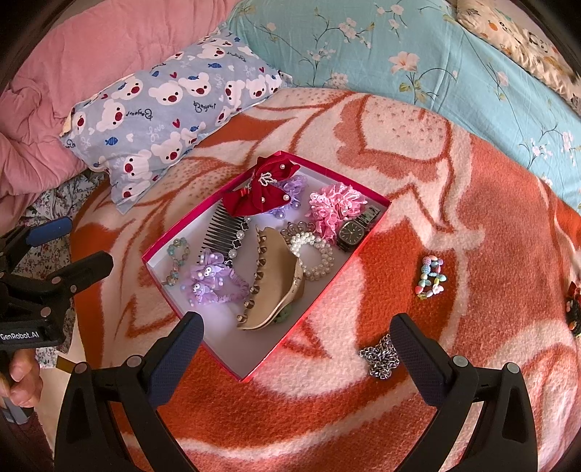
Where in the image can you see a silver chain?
[381, 358]

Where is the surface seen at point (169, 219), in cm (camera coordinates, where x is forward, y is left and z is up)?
(32.1, 20.3, 4.7)

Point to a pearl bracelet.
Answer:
[316, 256]

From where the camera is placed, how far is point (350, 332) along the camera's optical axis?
223mm

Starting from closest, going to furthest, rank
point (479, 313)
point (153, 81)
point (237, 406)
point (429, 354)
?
point (429, 354), point (237, 406), point (479, 313), point (153, 81)

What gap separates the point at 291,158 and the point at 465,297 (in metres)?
0.34

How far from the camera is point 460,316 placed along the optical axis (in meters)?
0.21

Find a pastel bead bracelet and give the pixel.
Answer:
(430,278)

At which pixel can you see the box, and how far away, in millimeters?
(236, 351), 206 millimeters

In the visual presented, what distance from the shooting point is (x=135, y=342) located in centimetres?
20.1

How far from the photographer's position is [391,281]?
0.820 ft

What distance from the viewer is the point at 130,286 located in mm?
249

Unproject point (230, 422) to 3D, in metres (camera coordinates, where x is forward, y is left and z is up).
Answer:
(0.167, 0.064, -0.172)

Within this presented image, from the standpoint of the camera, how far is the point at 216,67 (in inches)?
14.36

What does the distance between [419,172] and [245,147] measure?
0.34 m

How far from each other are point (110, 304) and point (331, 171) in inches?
15.81

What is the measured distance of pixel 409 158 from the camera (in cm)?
35.3

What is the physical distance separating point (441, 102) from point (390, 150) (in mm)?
193

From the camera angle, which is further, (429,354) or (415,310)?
(415,310)

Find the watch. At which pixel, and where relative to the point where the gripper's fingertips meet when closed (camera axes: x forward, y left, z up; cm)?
(352, 231), offset (13.2, -6.8, 5.8)

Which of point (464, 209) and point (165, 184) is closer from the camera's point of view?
point (464, 209)

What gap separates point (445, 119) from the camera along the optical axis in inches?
12.94
